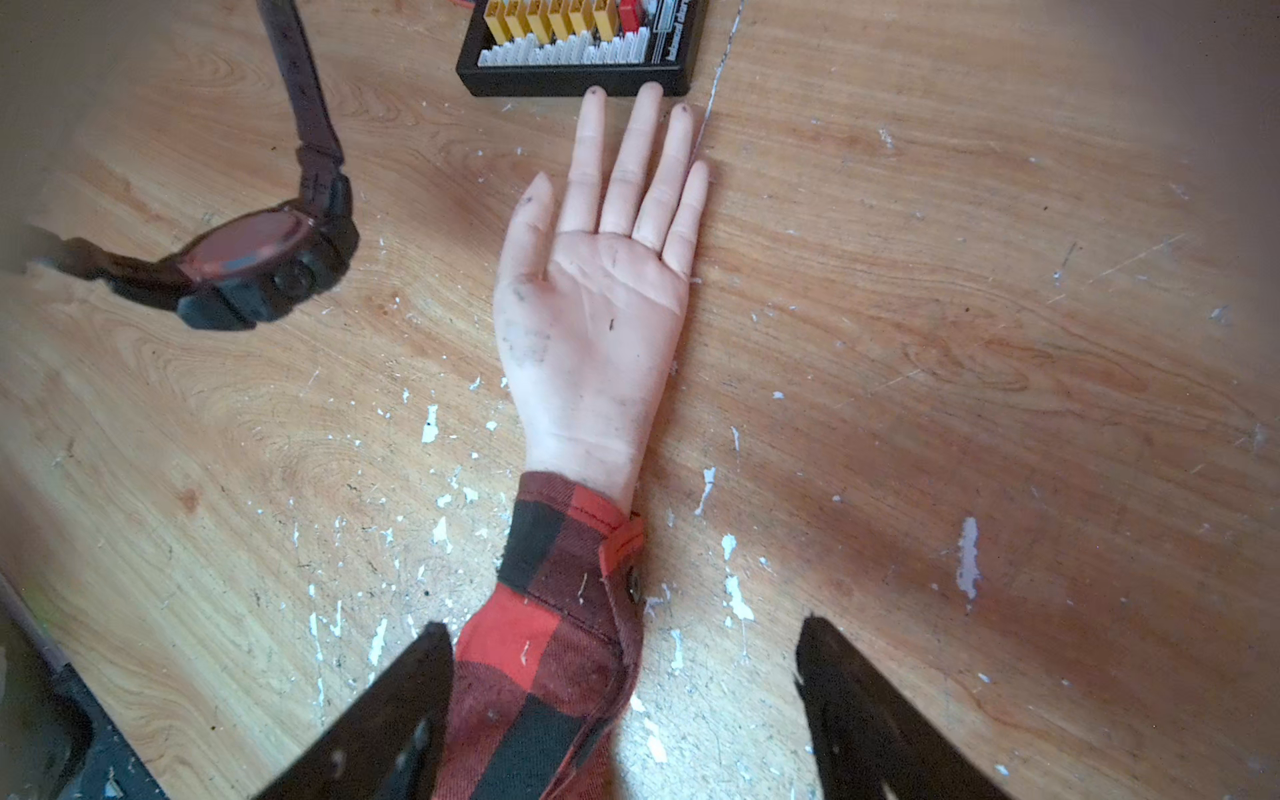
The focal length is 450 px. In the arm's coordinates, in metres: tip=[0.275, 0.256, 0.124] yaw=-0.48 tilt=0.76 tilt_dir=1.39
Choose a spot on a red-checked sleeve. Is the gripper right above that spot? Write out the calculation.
Red-checked sleeve: at (548, 645)
Going straight down, the gripper lands at: (694, 578)
Offset right in the image ≈ -0.043 m
Offset up in the image ≈ -0.015 m
Image right, in the arm's axes = (cos(yaw), sin(yaw)) = (cos(-0.48), sin(-0.48)) = (0.887, -0.462)
Image up, in the arm's axes = (-sin(yaw), cos(yaw)) = (0.462, 0.887)
Move = offset right × image right + offset up × image up = -0.043 × (0.887, -0.462) + (-0.015) × (0.462, 0.887) = (-0.045, 0.007) m
New position = tip + move = (0.275, 0.256) + (-0.045, 0.007) = (0.230, 0.263) m
Length of the move = √((-0.045)² + 0.007²) = 0.046 m
Lined up (within 0.02 m)? 0.046 ≥ 0.02, so no
